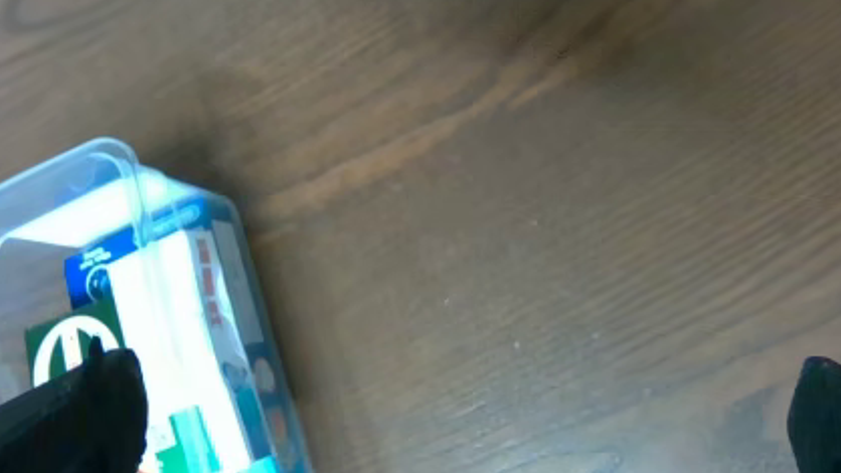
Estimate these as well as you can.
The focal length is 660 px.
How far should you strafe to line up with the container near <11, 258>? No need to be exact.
25 centimeters to the left
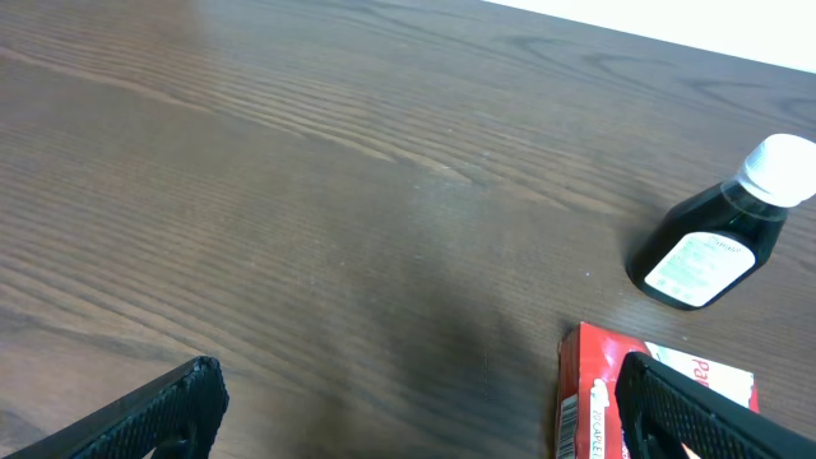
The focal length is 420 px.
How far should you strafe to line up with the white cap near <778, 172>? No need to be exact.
17 centimeters to the right
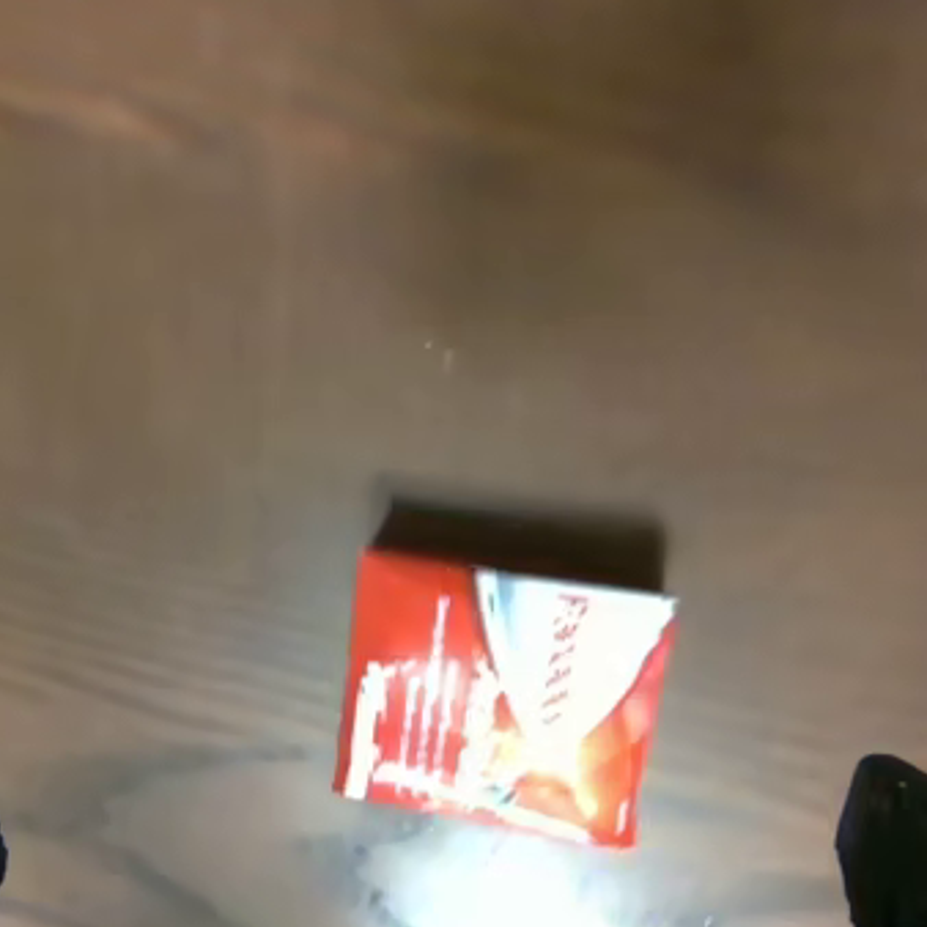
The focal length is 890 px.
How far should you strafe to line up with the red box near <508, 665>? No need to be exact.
3 centimeters to the right
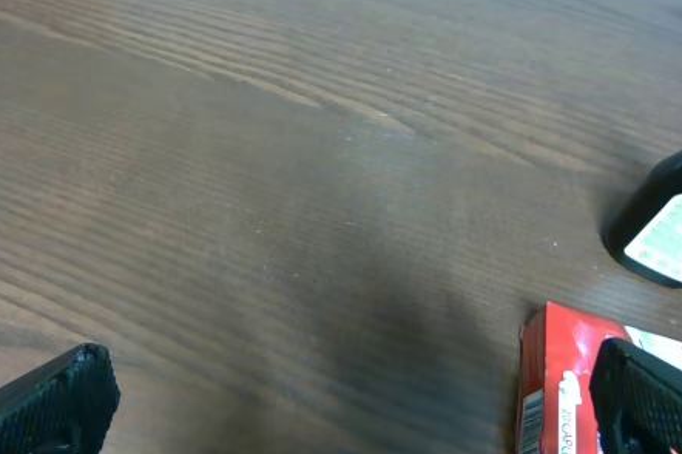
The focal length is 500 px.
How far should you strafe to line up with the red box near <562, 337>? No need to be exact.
9 centimeters to the right
